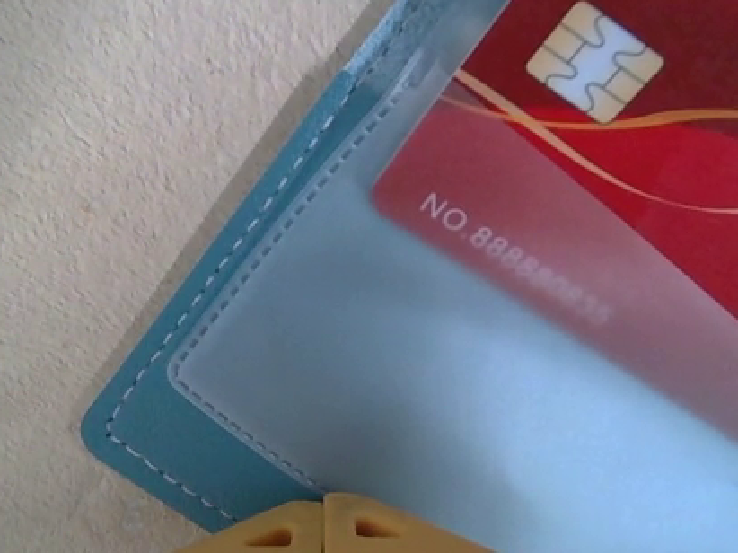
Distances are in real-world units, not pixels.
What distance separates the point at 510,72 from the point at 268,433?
2.16 inches

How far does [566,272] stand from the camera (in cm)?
9.1

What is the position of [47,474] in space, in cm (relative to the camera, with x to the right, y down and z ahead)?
(-4.3, 2.7, 9.1)

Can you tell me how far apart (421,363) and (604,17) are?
0.156 ft

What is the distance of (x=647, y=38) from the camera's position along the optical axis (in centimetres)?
8.6

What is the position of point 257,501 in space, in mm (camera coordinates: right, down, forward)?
(-15, 30, 94)

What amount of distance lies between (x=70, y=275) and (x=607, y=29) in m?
0.073

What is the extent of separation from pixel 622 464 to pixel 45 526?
7.9 cm

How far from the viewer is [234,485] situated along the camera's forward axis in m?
0.093

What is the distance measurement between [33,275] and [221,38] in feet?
0.125

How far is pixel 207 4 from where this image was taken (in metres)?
0.082

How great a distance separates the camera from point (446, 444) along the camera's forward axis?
0.094 meters

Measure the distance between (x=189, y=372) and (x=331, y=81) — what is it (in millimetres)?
41

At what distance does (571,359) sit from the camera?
0.307 ft

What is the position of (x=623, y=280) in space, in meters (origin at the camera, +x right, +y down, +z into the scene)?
(0.032, 0.001, 0.092)

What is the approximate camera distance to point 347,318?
9.0 cm

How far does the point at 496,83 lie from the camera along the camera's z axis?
8.6cm

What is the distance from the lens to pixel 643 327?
0.306ft
